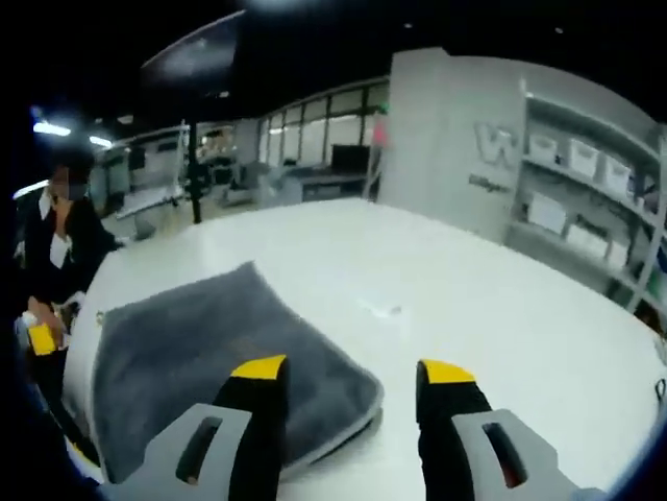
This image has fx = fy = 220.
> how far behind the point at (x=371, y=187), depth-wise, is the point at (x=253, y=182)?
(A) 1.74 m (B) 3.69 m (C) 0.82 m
(A) 1.74 m
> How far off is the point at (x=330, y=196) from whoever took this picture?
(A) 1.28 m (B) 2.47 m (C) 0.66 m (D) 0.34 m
(B) 2.47 m
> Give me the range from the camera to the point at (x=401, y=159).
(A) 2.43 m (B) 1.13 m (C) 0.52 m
(A) 2.43 m
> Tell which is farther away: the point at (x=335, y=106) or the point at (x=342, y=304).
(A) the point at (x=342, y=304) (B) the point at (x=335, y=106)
(B) the point at (x=335, y=106)
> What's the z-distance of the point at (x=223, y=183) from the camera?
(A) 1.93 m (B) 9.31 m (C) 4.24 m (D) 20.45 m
(C) 4.24 m
